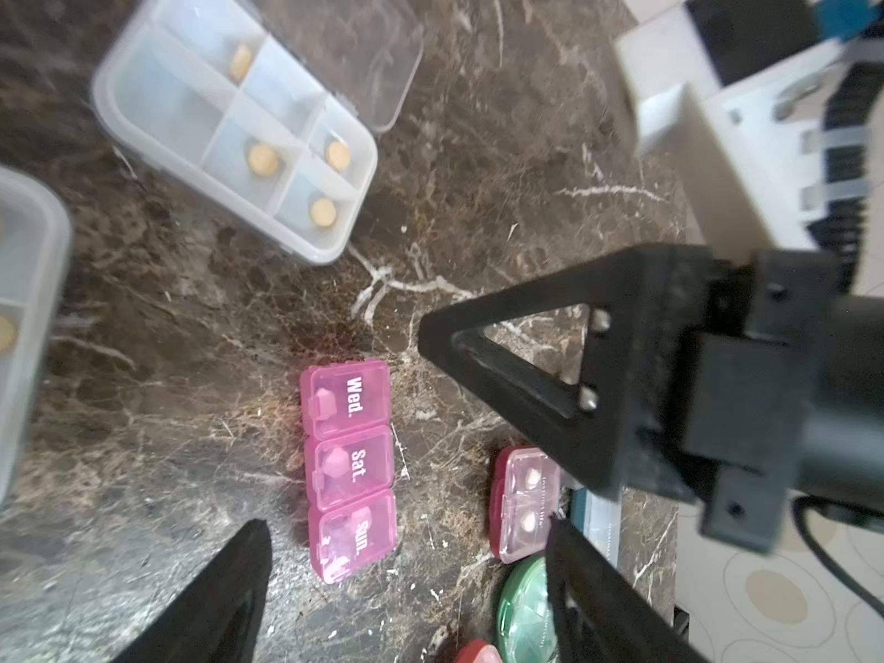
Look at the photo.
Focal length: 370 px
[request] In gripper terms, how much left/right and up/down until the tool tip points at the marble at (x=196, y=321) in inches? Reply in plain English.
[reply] Jog 3.2 inches left and 1.0 inches up.
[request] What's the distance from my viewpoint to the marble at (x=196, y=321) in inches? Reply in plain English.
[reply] Roughly 5.7 inches.
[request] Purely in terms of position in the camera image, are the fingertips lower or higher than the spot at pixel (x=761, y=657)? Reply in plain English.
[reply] The fingertips are higher in the camera image.
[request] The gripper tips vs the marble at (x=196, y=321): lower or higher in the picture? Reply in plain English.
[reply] The gripper tips are lower in the picture.
